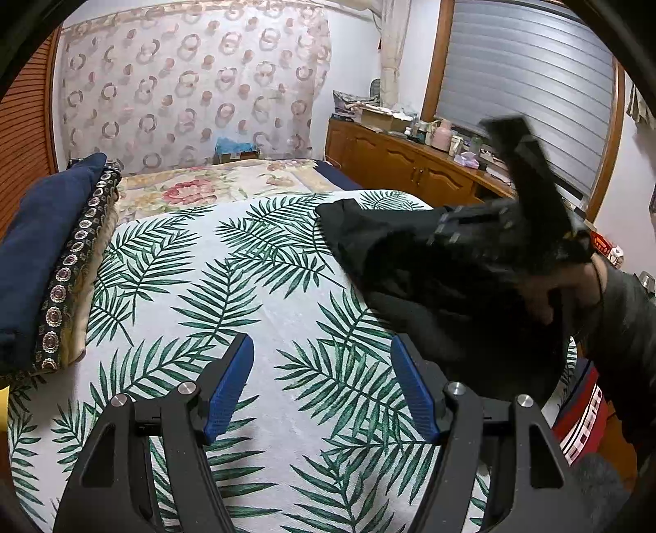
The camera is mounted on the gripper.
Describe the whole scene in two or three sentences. A bed covered with a white sheet printed with green leaves fills the middle of the view, with a stack of folded fabric on the left. On the right, a person's hand holds a black device near some dark cloth. Behind the bed are a patterned curtain, a wooden cabinet with small items on top, and a window with grey blinds.
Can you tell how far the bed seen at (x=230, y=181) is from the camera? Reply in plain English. The scene depth at the bed seen at (x=230, y=181) is 44.4 inches.
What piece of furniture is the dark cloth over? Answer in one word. Bed
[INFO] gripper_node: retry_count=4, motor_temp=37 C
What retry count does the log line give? 4 retries
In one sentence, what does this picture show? It shows a bedroom where a hand holding a black device is near dark cloth over a leaf-patterned bed, with a gripper's two blue-padded fingers in the foreground.
